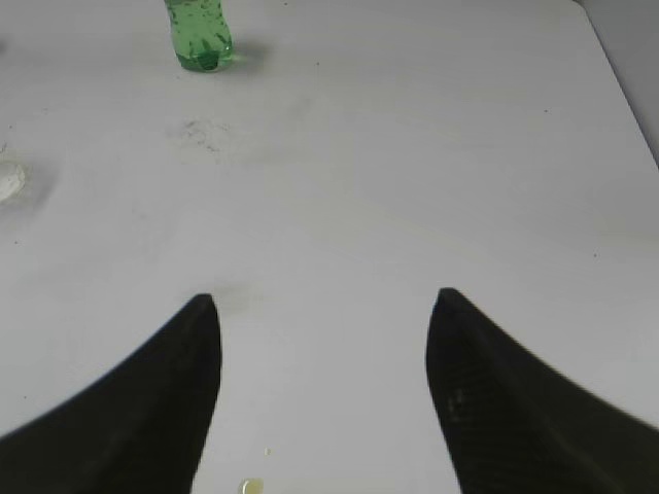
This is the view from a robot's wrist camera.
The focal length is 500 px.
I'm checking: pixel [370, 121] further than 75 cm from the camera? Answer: no
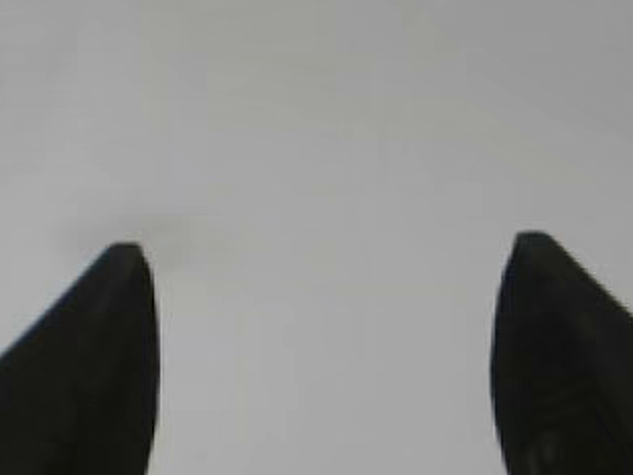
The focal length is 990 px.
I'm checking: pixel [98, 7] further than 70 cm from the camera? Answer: no
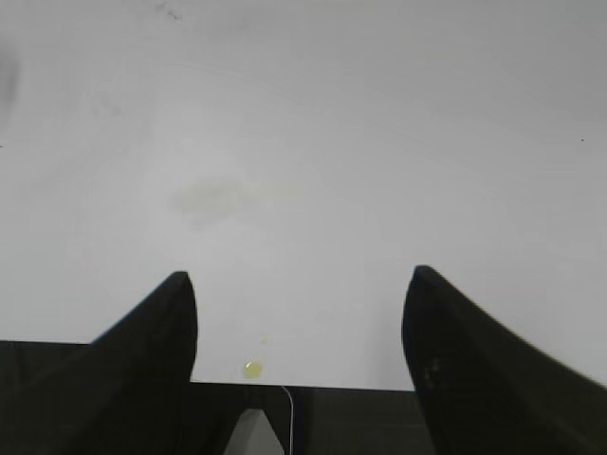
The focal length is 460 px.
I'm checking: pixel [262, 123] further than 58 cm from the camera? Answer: no
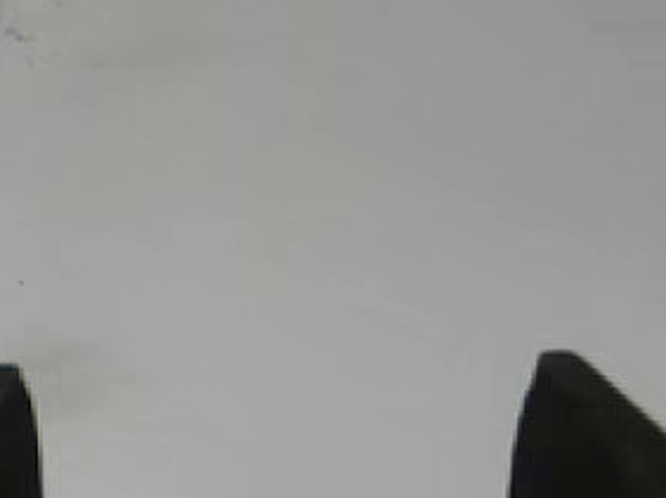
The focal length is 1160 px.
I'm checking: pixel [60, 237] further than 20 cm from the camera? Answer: yes
